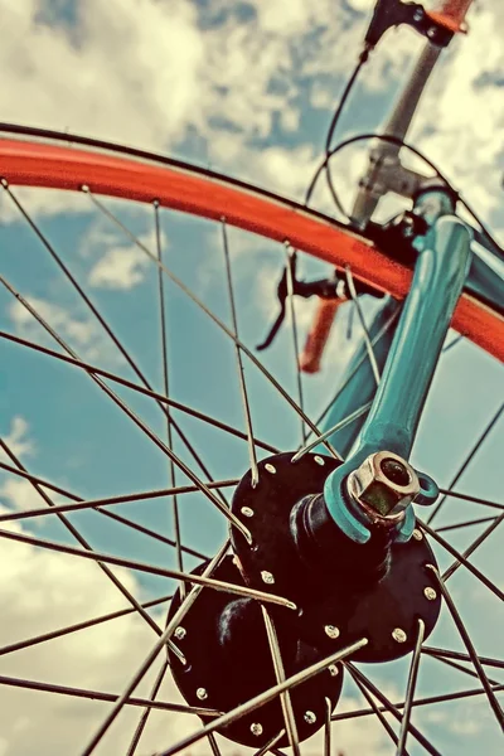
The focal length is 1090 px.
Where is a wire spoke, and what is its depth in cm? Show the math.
Pixel: (165, 389)
Opposite edges: (154, 204), (180, 590)
Apparent size = sqrt((180 - 154)^2 + (590 - 204)^2) = 387 px
True size: about 16.4 cm
Distance = focal length * true size / apparent size = 1090 * 16.4 / 387 = 46.2 cm
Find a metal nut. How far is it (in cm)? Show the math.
Pixel: (383, 485)
Opposite edges: (350, 474), (415, 495)
Apparent size = sqrt((415 - 350)^2 + (495 - 474)^2) = 68 px
True size: about 2.1 cm
Distance = focal length * true size / apparent size = 1090 * 2.1 / 68 = 33.7 cm
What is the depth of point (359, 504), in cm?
33.9
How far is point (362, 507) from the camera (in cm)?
33.8
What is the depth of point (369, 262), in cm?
51.8
